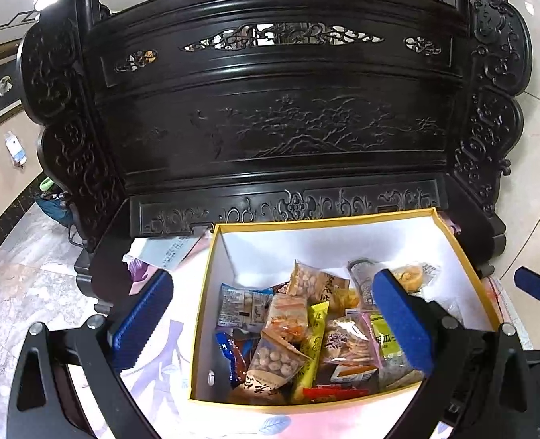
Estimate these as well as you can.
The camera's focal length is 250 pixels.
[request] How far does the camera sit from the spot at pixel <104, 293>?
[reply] about 30.5cm
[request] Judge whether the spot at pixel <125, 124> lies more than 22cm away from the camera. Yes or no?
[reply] yes
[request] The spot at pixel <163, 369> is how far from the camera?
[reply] about 27.4cm
